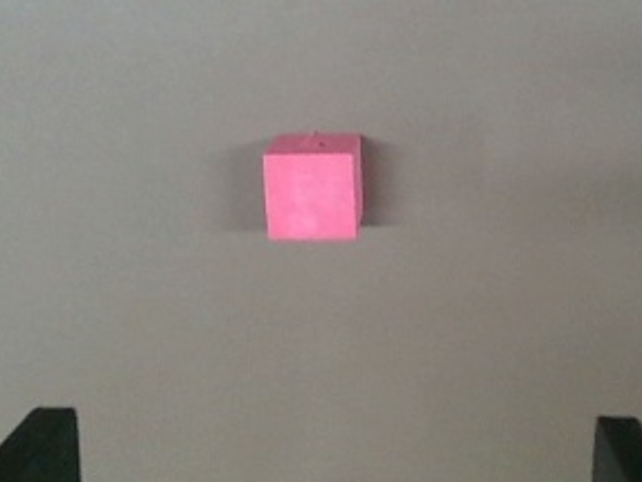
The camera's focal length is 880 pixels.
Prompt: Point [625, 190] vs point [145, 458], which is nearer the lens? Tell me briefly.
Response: point [625, 190]

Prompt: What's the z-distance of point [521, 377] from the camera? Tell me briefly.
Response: About 26.2 inches.

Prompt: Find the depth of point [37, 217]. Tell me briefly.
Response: 26.3 inches, roughly.

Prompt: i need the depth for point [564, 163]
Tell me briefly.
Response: It's 23.9 inches away.

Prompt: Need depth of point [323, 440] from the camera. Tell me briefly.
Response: About 27.6 inches.

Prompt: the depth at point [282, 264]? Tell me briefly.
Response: 25.9 inches, roughly.

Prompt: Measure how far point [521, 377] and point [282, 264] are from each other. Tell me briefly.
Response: Approximately 7.8 inches.

